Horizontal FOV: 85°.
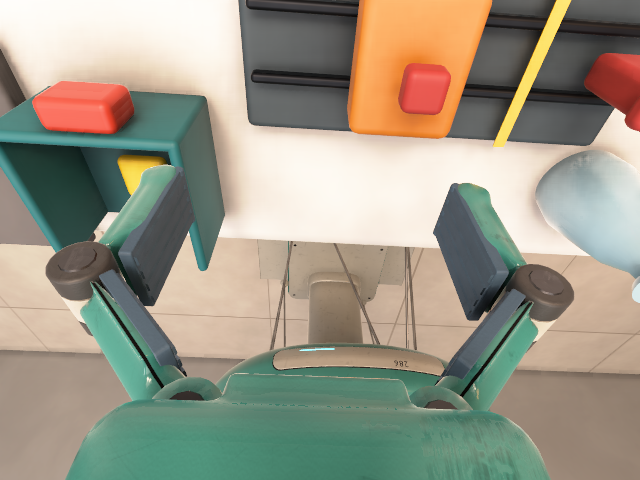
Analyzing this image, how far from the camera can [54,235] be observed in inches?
8.01

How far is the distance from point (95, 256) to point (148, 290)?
0.019m

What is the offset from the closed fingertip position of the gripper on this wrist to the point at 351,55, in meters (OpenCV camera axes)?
(0.016, -0.075, 0.036)

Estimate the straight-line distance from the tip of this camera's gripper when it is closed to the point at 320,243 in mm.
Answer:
891

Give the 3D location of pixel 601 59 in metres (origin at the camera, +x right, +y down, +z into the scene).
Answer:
(0.126, -0.081, 0.157)

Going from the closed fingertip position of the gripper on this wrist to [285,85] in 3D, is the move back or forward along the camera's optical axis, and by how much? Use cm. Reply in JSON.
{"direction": "forward", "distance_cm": 4.6}

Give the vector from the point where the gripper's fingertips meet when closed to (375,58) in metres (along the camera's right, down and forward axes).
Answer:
(0.023, -0.057, 0.006)

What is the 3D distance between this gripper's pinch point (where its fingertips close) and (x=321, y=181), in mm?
110

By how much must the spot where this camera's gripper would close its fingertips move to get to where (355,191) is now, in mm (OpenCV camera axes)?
(26, -19, 113)

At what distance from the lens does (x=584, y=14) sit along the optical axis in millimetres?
159

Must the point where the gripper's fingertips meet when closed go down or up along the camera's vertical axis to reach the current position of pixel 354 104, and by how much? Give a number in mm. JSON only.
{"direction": "up", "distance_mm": 45}

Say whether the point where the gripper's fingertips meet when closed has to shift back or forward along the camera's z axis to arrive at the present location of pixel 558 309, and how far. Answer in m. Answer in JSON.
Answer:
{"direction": "back", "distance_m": 0.046}

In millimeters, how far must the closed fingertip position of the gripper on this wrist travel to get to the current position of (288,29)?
89

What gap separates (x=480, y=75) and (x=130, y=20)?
17.9 centimetres

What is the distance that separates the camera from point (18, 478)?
1485 mm

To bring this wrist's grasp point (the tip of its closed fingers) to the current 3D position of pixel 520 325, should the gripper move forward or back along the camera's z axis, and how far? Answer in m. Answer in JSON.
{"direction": "back", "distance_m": 0.046}

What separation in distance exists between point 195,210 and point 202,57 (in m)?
0.082

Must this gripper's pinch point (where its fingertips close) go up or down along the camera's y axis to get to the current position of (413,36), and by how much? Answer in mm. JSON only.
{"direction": "up", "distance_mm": 63}

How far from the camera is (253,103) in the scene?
18.8 centimetres

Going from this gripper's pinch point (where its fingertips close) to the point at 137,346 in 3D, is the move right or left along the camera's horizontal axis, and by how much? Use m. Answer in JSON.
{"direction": "left", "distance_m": 0.038}
